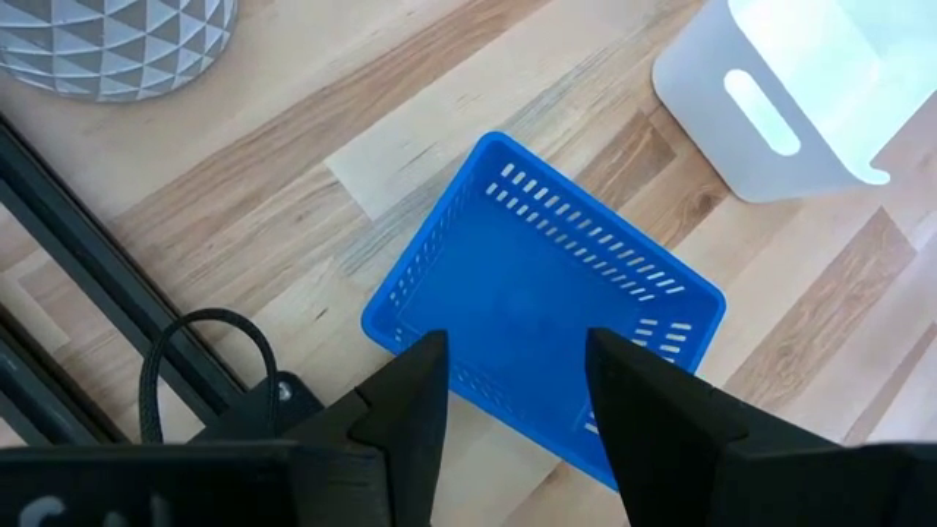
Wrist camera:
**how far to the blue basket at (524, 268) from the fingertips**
Around 173 mm.

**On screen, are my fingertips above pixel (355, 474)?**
Yes.

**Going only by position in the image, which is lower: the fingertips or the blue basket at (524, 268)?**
The fingertips.

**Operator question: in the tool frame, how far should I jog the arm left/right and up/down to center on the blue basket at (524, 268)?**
Right: 20 mm and down: 41 mm.

